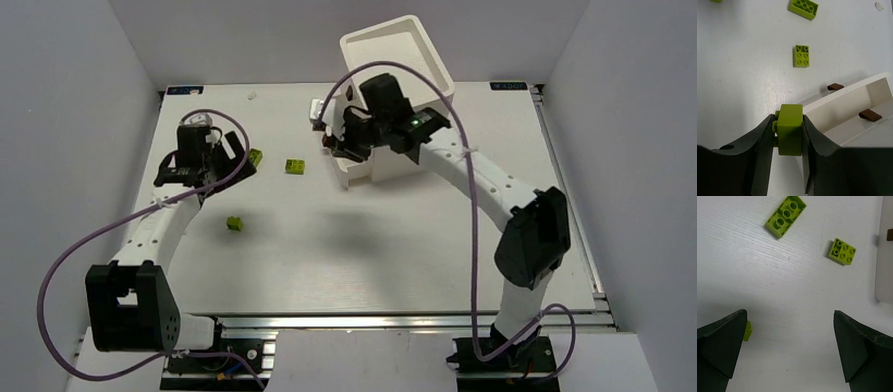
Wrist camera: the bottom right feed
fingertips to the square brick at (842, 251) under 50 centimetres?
yes
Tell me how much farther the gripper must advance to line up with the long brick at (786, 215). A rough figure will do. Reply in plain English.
That'd be 17 centimetres.
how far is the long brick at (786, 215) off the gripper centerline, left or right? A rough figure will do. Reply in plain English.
1 centimetre to the left or so.
